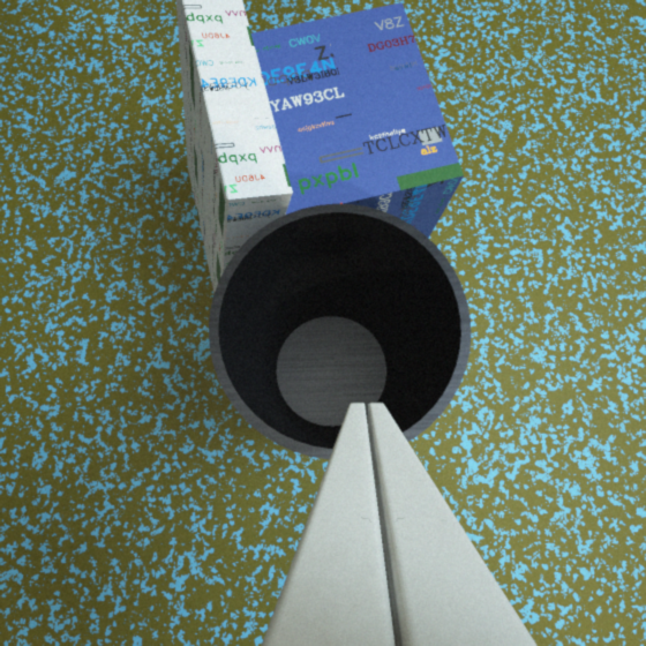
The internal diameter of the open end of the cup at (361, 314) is 3.1 inches.
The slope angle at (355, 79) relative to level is 0 degrees.
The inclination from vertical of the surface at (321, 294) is 5 degrees.
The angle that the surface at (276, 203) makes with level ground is 90 degrees.
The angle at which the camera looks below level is 77 degrees.
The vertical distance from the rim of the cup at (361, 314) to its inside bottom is 4.6 inches.
